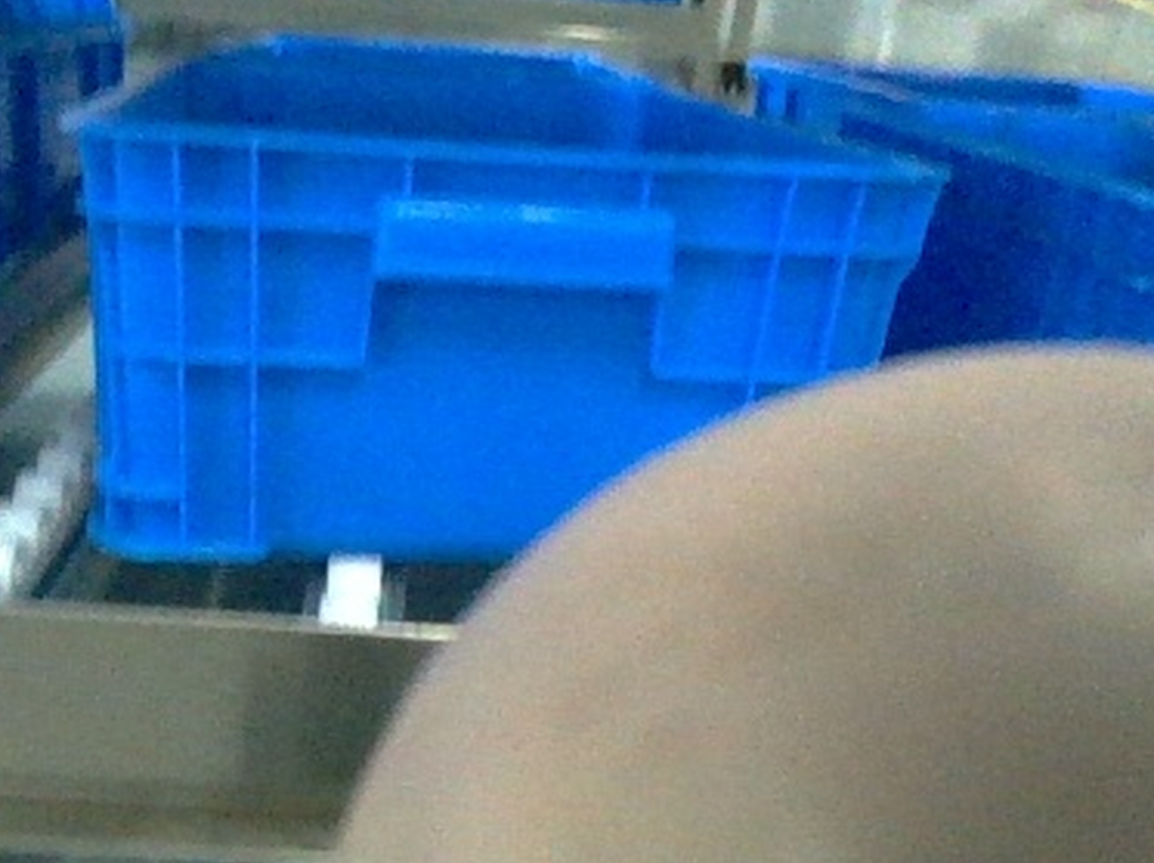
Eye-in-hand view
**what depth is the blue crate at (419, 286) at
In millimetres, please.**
About 455 millimetres.

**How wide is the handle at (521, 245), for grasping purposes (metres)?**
The handle at (521, 245): about 0.028 metres.

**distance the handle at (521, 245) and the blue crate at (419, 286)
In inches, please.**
Approximately 1.6 inches.

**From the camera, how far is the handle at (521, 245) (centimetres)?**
I'd say 43.6 centimetres.

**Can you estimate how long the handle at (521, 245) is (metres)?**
0.106 metres or so.

